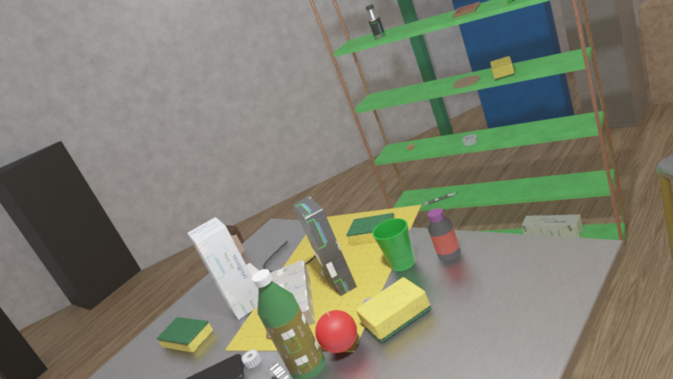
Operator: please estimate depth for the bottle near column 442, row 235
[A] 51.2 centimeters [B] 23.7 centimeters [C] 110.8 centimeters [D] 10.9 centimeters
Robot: C
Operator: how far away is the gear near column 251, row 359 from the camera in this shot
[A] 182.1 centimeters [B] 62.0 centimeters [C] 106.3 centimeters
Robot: C
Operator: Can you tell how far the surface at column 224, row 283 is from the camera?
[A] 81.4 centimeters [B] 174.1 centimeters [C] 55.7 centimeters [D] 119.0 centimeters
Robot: D
